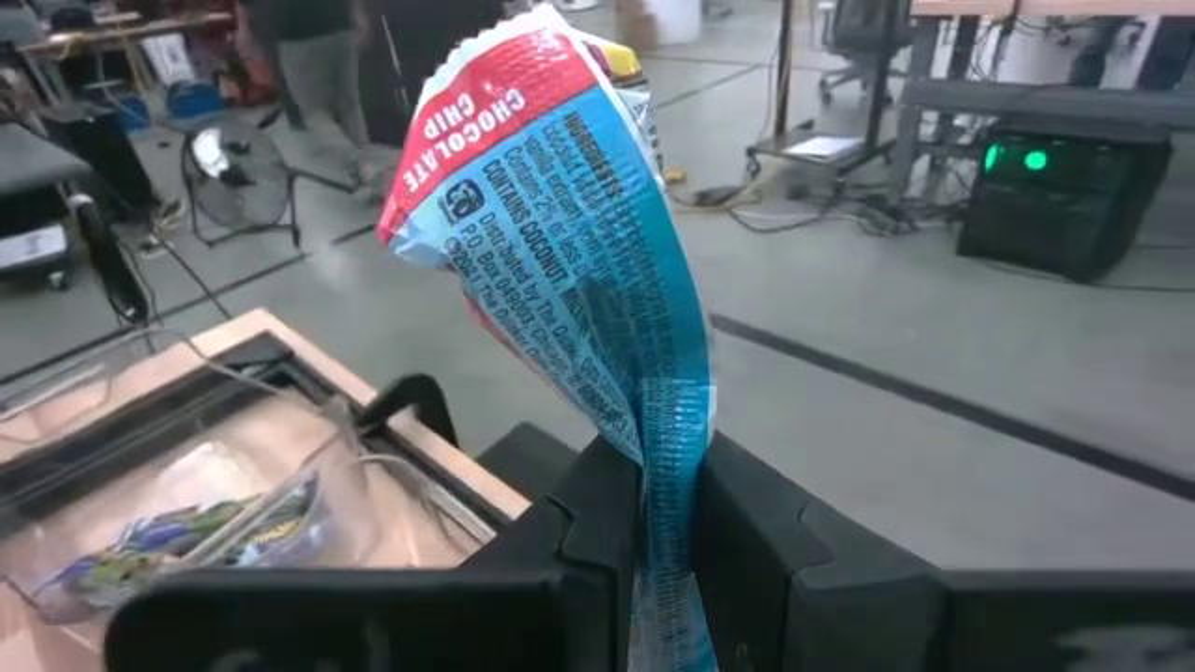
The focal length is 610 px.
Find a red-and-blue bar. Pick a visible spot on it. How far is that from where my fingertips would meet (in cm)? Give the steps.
Where the fingertips would meet: pixel (658, 442), depth ≈ 10.9 cm
Red-and-blue bar: pixel (559, 243), depth ≈ 8.0 cm
Forward = object depth - fingertip depth = 8.0 - 10.9 = -2.9 cm
Right of the fingertips ≈ -1.6 cm
Down from the fingertips ≈ -3.1 cm
Total distance = √(forward² + right² + down²) = √((-2.9)² + (-1.6)² + (-3.1)²) = 4.5 cm
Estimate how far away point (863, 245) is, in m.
2.389
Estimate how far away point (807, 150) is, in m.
2.877
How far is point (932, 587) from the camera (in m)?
0.038
